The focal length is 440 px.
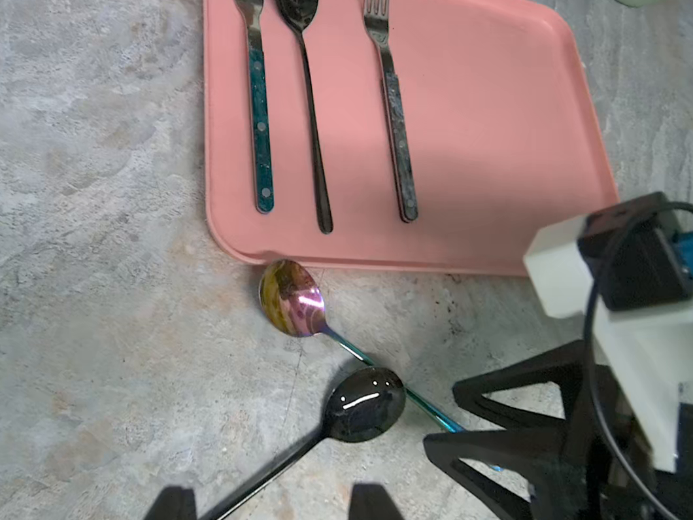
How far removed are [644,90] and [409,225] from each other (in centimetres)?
37.5

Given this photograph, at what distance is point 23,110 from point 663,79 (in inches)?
25.52

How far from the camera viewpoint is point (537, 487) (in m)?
0.217

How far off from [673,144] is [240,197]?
49.0cm

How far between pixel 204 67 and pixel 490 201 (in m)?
0.246

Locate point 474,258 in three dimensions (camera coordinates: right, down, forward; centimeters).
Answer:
(9.5, -0.1, 36.1)

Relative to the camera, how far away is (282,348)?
0.272 m

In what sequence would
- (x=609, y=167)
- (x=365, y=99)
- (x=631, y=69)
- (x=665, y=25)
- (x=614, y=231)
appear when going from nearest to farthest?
(x=614, y=231) < (x=365, y=99) < (x=609, y=167) < (x=631, y=69) < (x=665, y=25)

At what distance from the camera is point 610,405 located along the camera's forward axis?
0.202 m

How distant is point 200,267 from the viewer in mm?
261

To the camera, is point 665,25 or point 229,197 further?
point 665,25

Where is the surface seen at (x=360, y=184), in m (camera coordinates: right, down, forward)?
(0.008, -0.053, 0.330)

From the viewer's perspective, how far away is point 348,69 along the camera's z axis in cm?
35.4

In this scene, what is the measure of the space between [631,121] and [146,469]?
55.1 cm

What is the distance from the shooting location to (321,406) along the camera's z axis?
274 mm

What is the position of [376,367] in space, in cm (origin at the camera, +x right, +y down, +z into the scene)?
(1.6, 6.3, 28.4)

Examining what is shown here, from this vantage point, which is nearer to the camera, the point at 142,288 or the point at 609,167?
the point at 142,288

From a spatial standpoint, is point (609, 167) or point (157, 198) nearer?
point (157, 198)

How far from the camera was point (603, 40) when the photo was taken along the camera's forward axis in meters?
0.537

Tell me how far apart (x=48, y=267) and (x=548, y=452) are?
26.3 centimetres

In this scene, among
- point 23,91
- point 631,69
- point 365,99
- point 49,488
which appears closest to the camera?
point 49,488

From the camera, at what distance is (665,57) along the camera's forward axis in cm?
58.0

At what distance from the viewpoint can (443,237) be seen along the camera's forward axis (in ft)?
1.157
